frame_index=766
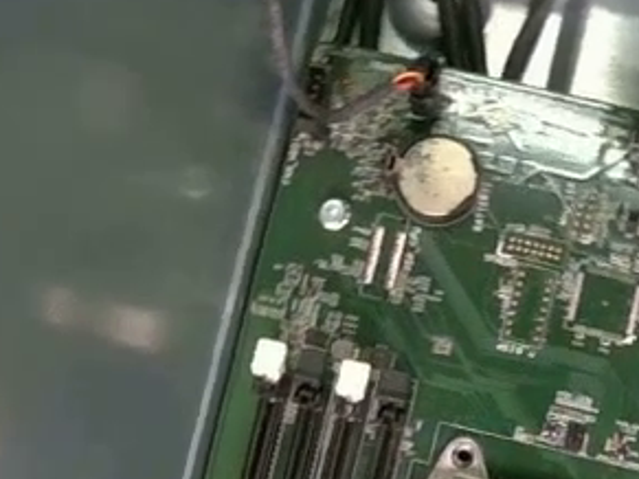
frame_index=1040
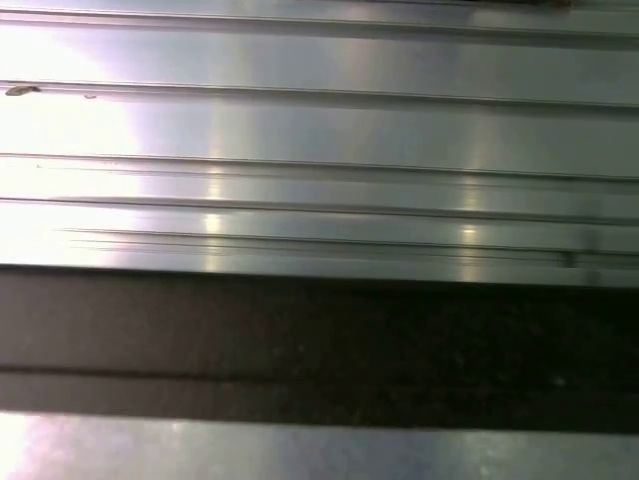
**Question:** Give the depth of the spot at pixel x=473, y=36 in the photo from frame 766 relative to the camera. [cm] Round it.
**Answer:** Around 24 centimetres

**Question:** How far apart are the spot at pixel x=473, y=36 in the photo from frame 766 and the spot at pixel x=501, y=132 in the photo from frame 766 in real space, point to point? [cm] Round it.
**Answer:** Around 3 centimetres

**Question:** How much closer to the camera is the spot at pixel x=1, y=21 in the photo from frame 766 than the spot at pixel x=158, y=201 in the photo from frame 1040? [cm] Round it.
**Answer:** 11 centimetres

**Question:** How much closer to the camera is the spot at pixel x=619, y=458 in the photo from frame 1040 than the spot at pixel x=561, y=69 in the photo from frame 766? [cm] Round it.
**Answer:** 6 centimetres

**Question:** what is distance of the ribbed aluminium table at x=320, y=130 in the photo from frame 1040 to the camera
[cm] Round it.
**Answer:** Around 22 centimetres

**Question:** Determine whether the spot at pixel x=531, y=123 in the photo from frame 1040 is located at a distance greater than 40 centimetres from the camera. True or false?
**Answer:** False

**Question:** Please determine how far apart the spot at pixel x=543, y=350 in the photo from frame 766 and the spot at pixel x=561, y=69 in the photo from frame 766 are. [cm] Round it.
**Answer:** Around 8 centimetres

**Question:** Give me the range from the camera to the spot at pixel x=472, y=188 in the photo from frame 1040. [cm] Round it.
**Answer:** Around 23 centimetres

